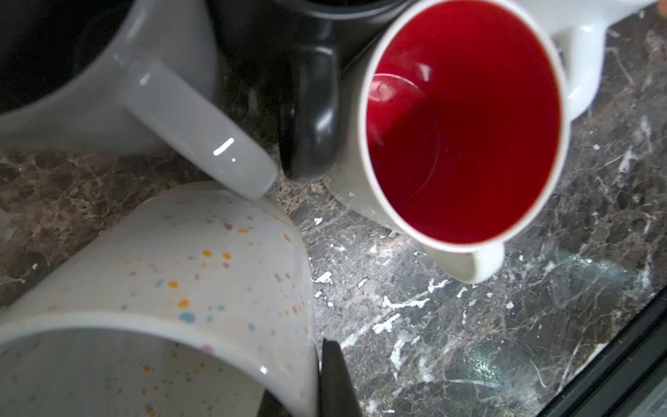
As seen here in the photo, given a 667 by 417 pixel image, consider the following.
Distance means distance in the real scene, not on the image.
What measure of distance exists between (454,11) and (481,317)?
191 millimetres

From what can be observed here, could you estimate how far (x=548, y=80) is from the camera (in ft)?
0.37

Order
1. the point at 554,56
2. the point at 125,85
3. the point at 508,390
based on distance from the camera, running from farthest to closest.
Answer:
the point at 508,390 > the point at 554,56 > the point at 125,85

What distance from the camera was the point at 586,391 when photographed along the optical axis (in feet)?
0.84

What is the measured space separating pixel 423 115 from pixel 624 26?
179mm

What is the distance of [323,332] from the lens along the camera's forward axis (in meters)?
0.19

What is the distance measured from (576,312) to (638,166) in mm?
114

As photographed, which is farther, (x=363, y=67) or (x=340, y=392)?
(x=363, y=67)

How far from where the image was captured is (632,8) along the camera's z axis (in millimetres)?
111

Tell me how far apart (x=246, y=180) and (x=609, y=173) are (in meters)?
0.28

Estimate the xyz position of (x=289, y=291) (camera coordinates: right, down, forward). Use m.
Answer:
(-0.013, 0.023, 0.087)

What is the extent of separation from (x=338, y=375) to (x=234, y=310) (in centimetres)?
3.4

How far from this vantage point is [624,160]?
237 mm

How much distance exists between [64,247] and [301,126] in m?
0.15

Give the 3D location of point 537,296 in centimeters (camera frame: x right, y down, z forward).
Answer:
(14.9, 6.0, 23.2)

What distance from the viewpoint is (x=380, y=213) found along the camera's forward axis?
0.11 metres

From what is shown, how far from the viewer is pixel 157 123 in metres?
0.06

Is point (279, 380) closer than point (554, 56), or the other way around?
point (279, 380)

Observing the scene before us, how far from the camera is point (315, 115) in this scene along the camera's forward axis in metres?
0.09

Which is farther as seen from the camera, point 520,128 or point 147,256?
point 520,128

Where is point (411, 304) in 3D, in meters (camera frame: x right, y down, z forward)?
(0.051, 0.060, 0.204)

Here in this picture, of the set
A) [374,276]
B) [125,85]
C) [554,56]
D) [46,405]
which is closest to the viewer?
[125,85]

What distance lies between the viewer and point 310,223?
178 millimetres
